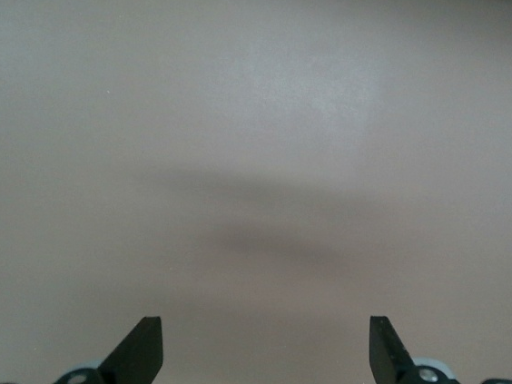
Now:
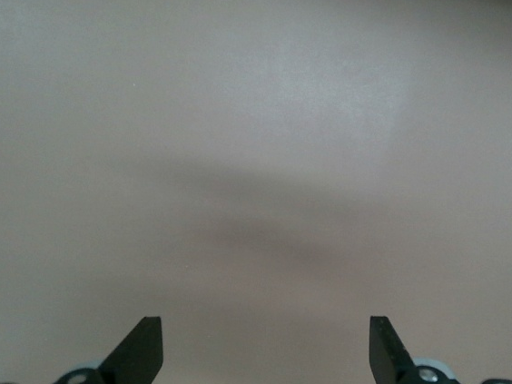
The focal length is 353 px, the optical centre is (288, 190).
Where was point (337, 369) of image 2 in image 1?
[326, 363]
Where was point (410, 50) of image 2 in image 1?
[379, 43]
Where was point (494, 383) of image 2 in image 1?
on the gripper
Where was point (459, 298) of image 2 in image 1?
[443, 287]
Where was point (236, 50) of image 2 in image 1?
[207, 52]
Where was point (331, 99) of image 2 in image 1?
[304, 95]
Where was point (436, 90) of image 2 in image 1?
[406, 81]
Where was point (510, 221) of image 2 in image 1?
[489, 208]
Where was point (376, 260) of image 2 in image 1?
[358, 254]
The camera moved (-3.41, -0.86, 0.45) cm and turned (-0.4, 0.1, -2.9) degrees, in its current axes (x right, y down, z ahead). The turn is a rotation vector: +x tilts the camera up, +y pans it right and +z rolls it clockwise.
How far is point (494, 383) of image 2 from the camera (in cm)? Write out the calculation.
Same point in image 1: it moves with the camera, so can't triangulate
Depth by eye ≈ 9.9 cm
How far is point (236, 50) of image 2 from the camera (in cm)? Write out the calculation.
Same point in image 1: (207, 52)
Lens distortion: small
With the camera's turn undone = (207, 52) rotated by (0.4, -0.1, 2.9) degrees = (213, 45)
Disparity in x = 213 - 236 = -23 px
Pixels from centre = 213 - 288 = -75 px
Depth = (focal length * move right - pixels from centre * move ahead) / disparity = (353 * (-3.41) - (-75) * 0.45) / (-23) = (-1203.73 - (-33.75)) / (-23) = -1169.98 / (-23) = 50.9 cm
